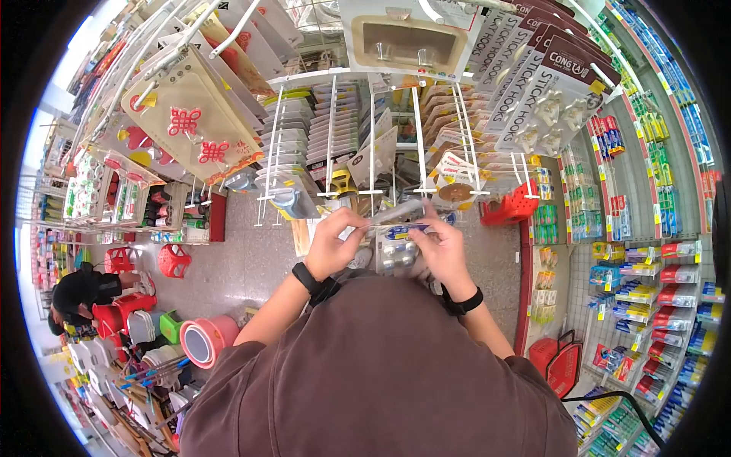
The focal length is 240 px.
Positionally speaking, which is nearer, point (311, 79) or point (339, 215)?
point (339, 215)

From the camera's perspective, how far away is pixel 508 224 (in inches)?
61.09

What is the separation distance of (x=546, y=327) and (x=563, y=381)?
1.573 ft

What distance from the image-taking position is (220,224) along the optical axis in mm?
1528

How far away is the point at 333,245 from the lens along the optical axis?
37.2cm

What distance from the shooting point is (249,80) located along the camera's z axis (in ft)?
0.81

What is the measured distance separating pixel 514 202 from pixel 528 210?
0.348ft

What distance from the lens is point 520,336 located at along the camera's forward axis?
53.98 inches

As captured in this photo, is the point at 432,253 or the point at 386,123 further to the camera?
the point at 386,123

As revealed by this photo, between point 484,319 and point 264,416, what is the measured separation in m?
0.36

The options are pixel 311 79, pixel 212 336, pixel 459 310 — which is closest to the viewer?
pixel 459 310

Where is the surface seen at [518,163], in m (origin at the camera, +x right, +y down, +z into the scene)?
(0.316, -0.153, 0.425)

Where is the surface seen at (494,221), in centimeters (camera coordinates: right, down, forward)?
(84.5, -8.9, 149.4)

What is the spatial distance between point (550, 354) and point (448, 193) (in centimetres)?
149.8

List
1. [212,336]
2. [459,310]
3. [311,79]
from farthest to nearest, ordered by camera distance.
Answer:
1. [212,336]
2. [311,79]
3. [459,310]

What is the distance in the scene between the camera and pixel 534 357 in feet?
3.70

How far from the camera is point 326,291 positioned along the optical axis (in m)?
0.42

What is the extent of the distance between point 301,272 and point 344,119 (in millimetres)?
303

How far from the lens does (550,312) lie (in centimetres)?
120.0

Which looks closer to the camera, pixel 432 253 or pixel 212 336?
pixel 432 253

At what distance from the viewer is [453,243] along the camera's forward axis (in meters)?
0.37

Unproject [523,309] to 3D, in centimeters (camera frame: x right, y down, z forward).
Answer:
(109.6, 55.2, 139.9)

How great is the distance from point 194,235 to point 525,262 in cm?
250.9
